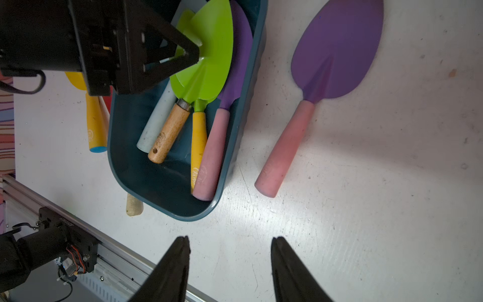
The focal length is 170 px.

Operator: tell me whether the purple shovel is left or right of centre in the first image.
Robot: right
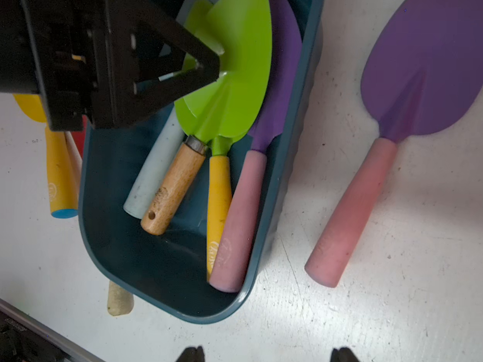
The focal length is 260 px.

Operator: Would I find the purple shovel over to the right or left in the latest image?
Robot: right
